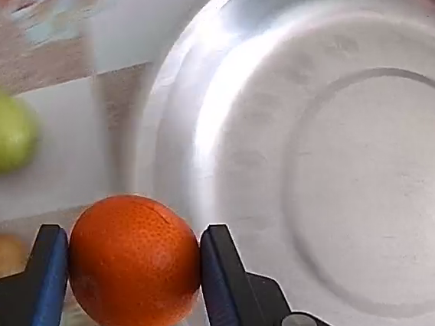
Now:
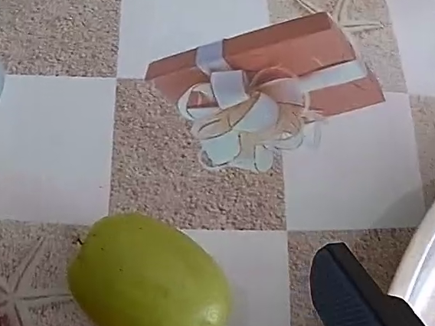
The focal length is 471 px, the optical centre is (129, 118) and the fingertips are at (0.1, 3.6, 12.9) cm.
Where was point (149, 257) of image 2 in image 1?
out of view
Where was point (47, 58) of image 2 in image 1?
out of view
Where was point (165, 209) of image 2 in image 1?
[7, 83]
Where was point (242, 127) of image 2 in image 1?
[55, 11]
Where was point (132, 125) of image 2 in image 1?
out of view
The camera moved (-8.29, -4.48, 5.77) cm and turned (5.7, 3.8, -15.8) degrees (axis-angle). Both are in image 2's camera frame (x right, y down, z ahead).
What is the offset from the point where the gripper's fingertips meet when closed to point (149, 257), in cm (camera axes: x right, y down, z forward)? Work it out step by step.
Match in image 1: out of view, so can't triangulate
Estimated depth ≈ 12.1 cm
Right of the camera = (x - centre x) × depth / focal length = (149 - 129) × 12.1 / 471 = 0.5 cm
Down from the camera = (y - centre y) × depth / focal length = (257 - 118) × 12.1 / 471 = 3.6 cm
Offset = (right, down, depth) - fingertips = (0.5, 3.6, 12.1) - (0.1, 3.6, 12.9) = (0.4, 0.0, -0.8) cm
Is that point where the fingertips would close? yes
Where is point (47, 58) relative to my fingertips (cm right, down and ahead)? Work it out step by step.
Match in image 1: out of view, so can't triangulate
Estimated depth ≈ 19.0 cm
Right of the camera = (x - centre x) × depth / focal length = (47 - 129) × 19.0 / 471 = -3.3 cm
Down from the camera = (y - centre y) × depth / focal length = (58 - 118) × 19.0 / 471 = -2.4 cm
Offset = (right, down, depth) - fingertips = (-3.3, -2.4, 19.0) - (0.1, 3.6, 12.9) = (-3.4, -6.0, 6.1) cm
Is that point where the fingertips would close? no
